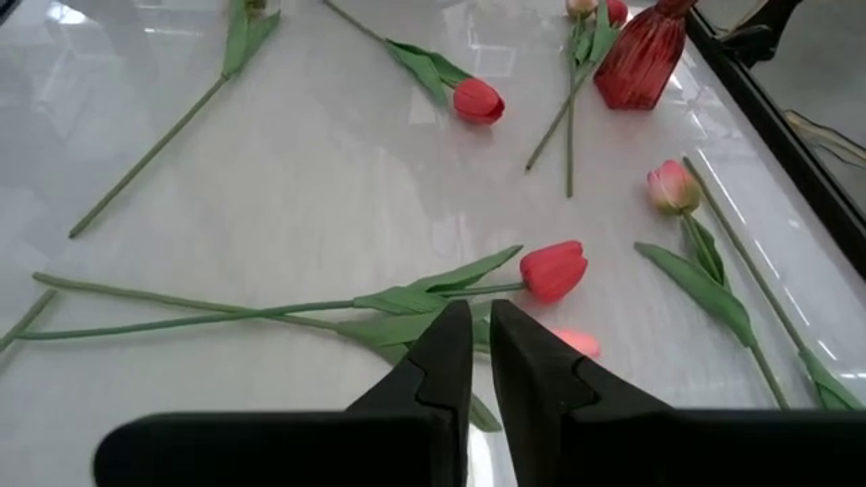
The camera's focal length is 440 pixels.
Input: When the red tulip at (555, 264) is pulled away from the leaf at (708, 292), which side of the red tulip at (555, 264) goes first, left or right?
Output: Left
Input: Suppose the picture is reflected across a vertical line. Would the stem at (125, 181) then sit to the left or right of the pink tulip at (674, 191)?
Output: Right
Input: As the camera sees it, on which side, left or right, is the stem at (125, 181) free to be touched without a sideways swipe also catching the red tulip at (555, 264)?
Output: Left
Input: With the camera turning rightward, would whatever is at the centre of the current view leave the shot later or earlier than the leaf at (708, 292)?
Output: Earlier
